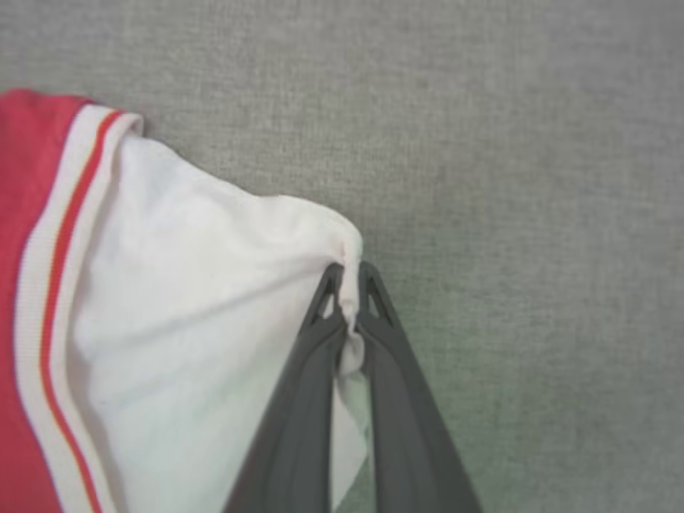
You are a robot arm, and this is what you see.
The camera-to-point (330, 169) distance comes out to 117 mm.
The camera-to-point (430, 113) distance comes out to 119 mm.
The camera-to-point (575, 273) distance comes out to 120 mm.
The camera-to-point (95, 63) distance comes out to 116 mm.
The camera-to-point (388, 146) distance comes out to 118 mm.
